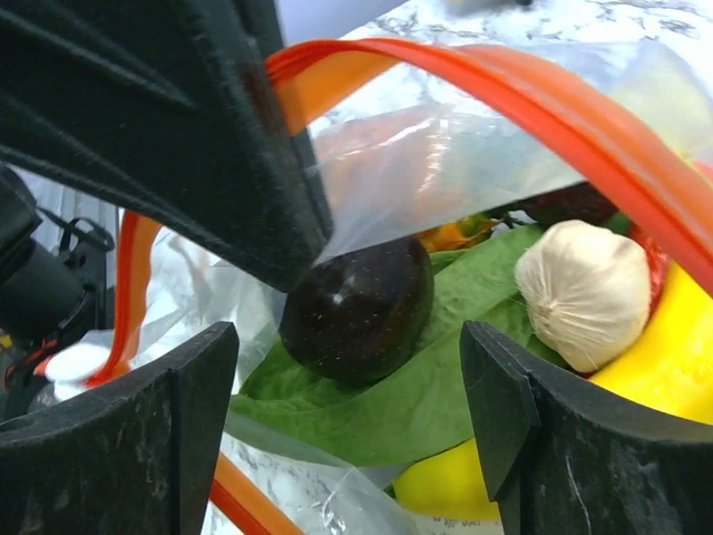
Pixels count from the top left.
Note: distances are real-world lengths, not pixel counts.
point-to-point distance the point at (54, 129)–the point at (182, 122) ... 2.5 cm.
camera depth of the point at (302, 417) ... 19.4 cm.
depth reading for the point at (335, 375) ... 18.5 cm.
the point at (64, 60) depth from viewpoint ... 7.8 cm.
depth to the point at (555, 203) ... 19.8 cm.
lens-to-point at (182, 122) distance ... 7.9 cm.
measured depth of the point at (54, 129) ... 8.5 cm.
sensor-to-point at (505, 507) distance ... 10.5 cm.
